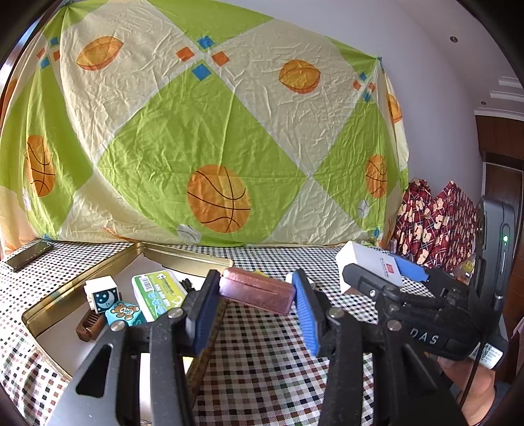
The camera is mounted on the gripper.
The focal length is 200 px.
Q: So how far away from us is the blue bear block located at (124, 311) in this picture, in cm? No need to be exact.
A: 17 centimetres
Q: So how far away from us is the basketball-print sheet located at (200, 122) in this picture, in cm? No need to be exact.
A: 39 centimetres
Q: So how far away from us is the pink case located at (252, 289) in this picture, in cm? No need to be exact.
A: 10 centimetres
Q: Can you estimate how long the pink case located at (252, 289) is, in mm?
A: 40 millimetres
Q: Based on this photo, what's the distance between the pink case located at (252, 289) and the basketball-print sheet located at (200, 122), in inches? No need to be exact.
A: 16 inches
